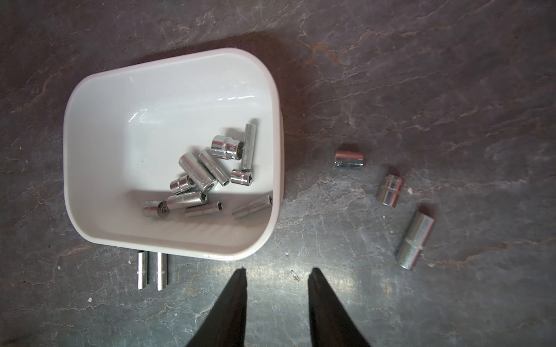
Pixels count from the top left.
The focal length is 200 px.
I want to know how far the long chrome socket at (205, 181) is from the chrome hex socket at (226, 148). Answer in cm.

4.4 cm

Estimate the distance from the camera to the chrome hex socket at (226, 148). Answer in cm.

20.4 cm

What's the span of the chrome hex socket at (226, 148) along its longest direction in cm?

3.4 cm

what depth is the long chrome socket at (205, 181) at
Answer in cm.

21.6 cm

